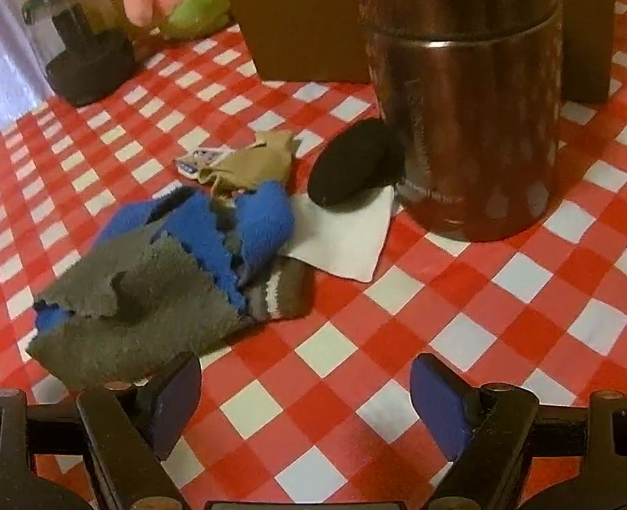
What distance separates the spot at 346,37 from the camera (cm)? Approx. 41.1 centimeters.
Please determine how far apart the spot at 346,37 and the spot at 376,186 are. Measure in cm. Approx. 15.9 centimeters.
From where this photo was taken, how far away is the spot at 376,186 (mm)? Approx. 340 millimeters.
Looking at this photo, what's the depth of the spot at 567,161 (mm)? Approx. 325 millimeters.
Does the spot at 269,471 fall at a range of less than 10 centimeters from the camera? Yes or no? No.
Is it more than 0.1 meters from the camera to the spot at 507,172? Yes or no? Yes.
